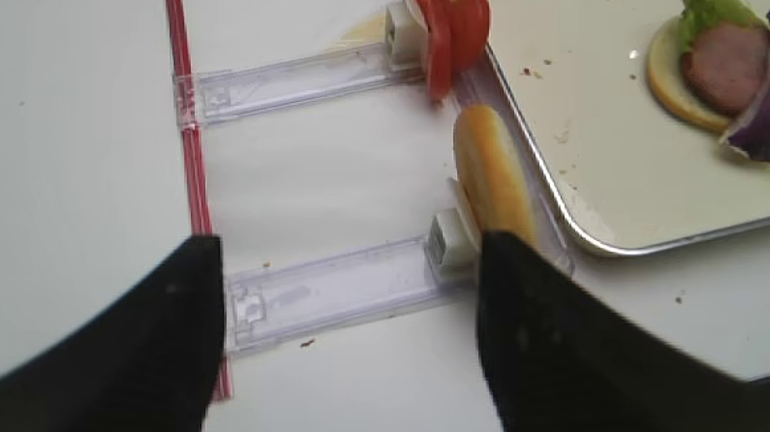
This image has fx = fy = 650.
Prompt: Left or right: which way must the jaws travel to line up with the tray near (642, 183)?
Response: right

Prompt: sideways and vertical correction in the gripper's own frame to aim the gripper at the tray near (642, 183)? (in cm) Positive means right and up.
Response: (16, -9)

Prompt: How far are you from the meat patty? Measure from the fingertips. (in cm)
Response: 32

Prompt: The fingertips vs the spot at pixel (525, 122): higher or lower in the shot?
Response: lower

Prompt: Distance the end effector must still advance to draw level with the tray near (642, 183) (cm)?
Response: 22

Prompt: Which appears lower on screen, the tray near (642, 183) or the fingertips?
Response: the fingertips

